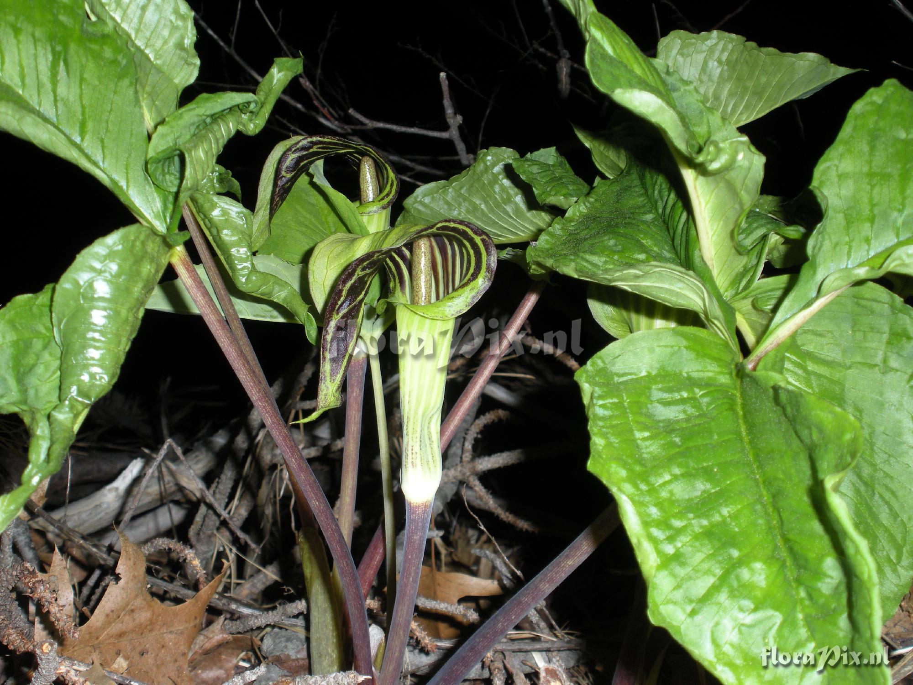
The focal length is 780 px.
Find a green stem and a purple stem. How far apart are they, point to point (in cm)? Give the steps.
Green stem: pixel (384, 477), depth ≈ 26.9 cm
Purple stem: pixel (488, 364), depth ≈ 27.9 cm
Difference across the image ≈ 5.3 cm
Depth difference = 27.9 − 26.9 = 1.0 cm
Straight-line distance = √(difference across the image² + depth difference²) = √(5.3² + 1.0²) = 5.4 cm
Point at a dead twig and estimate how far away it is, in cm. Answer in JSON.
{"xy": [453, 122], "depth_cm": 36.4}
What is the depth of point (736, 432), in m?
0.19
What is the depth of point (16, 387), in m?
0.18
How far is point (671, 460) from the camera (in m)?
0.18
